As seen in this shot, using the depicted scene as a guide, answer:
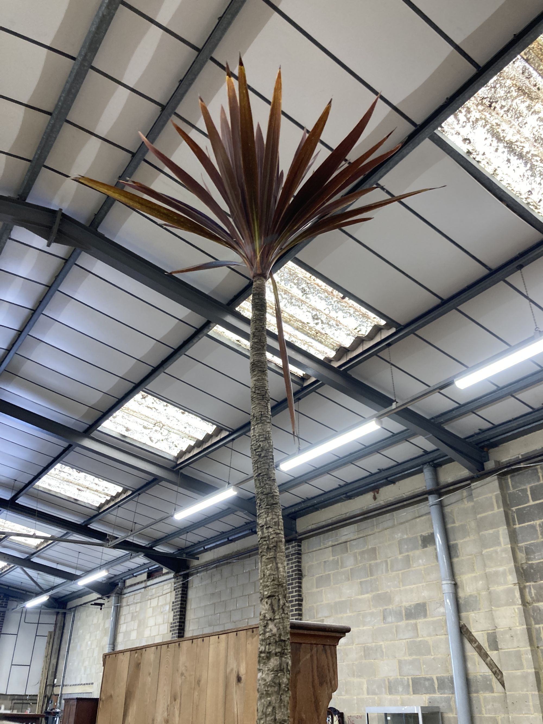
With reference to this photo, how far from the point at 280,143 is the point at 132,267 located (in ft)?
5.59

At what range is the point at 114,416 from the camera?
7.96m

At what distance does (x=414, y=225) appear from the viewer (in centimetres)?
439

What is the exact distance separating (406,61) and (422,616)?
5.97 m

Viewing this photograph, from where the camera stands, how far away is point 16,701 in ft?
52.4

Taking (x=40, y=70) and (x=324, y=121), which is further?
(x=40, y=70)

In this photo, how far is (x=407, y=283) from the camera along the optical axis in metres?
4.90

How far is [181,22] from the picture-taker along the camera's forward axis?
140 inches

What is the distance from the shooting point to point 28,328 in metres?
6.32

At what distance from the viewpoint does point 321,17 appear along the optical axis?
340cm

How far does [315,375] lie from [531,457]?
2.50 metres

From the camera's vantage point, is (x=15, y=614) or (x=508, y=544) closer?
(x=508, y=544)

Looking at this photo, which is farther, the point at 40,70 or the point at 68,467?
the point at 68,467

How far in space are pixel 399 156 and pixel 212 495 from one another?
15.9ft

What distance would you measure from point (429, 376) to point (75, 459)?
5855 millimetres

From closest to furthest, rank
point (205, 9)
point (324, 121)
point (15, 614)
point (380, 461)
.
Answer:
point (324, 121) → point (205, 9) → point (380, 461) → point (15, 614)

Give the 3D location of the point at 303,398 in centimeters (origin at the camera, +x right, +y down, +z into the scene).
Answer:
(38, 43, 666)

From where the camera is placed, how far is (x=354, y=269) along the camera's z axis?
4.83 meters

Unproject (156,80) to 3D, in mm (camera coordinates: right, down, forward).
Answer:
(-785, -1917, 3887)

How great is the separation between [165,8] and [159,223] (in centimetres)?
158

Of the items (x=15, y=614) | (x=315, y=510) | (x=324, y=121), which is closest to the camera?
(x=324, y=121)

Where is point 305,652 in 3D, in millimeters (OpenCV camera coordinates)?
(126, 1081, 2125)

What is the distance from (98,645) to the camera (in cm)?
1416
